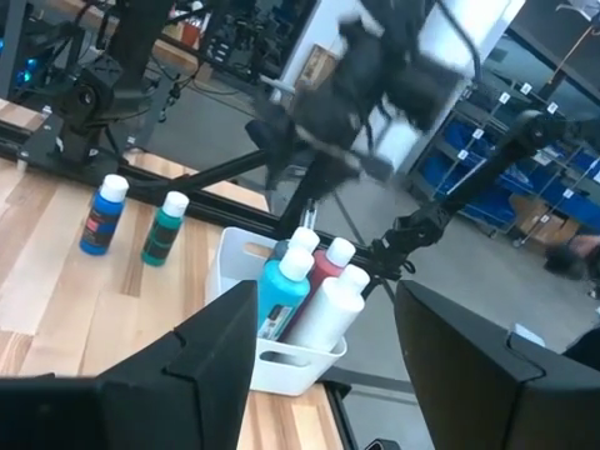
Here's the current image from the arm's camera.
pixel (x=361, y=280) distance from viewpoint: 41.1cm.
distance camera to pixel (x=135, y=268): 50.9cm.
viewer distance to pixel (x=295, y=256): 37.9cm.
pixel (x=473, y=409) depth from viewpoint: 7.0cm.
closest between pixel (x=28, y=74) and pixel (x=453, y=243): Pixel (x=28, y=74).
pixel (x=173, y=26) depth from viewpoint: 177.2cm.
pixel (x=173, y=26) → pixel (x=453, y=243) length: 320.6cm.
